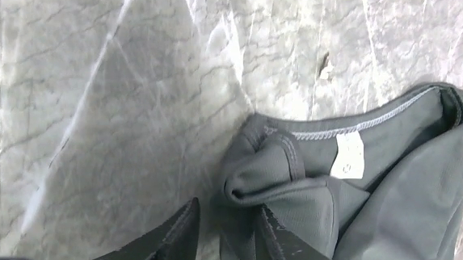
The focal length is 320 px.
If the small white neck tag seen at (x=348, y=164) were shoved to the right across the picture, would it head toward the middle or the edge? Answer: the edge
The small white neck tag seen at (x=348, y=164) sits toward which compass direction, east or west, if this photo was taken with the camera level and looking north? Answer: east
